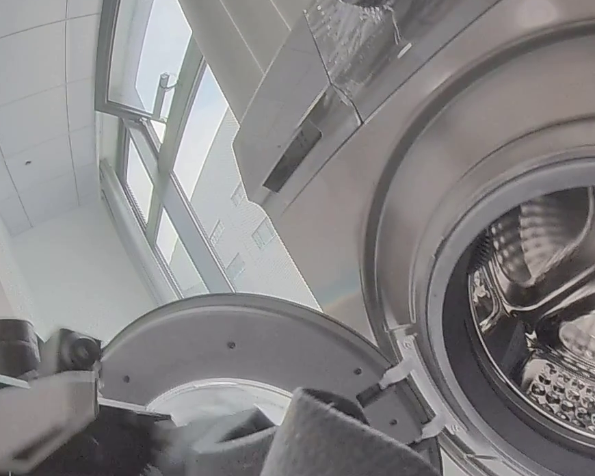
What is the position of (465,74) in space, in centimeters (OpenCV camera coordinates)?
(9.8, -10.8, 20.3)

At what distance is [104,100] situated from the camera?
107.04 inches

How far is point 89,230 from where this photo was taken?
12.465ft

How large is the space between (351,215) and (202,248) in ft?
8.551

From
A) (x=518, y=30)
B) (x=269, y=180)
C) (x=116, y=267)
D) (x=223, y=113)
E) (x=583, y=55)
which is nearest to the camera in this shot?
(x=583, y=55)

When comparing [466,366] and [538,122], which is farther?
[466,366]

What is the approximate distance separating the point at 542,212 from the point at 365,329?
0.328 m

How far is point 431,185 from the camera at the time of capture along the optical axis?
0.860 feet

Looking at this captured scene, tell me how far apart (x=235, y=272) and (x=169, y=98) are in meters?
1.285

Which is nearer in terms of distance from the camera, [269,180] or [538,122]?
[538,122]

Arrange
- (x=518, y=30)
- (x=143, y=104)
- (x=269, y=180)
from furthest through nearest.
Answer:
(x=143, y=104)
(x=269, y=180)
(x=518, y=30)

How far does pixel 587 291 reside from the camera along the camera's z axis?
405 millimetres

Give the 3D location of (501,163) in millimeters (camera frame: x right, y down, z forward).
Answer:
(130, -55, 210)

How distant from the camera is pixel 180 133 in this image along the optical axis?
2458 mm

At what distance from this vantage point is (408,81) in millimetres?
236

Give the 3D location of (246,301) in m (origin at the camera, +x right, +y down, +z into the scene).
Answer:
(-0.053, 0.063, 0.367)

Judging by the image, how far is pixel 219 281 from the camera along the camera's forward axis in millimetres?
2789

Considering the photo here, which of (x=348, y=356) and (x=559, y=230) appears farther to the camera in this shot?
(x=559, y=230)

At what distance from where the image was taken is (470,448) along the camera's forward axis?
321mm

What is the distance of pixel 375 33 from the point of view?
0.235 meters

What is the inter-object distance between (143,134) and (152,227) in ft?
3.239

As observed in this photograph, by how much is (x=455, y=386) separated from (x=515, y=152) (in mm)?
229

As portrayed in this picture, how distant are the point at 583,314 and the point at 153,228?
12.016 ft
